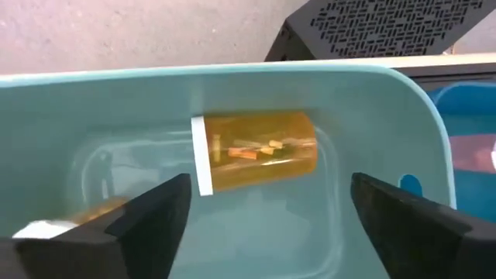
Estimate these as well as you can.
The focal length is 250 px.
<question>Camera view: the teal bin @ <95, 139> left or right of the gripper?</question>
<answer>left</answer>
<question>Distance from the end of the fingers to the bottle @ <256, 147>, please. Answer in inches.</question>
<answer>1.4</answer>
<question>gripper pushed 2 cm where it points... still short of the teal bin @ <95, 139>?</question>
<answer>Yes.</answer>
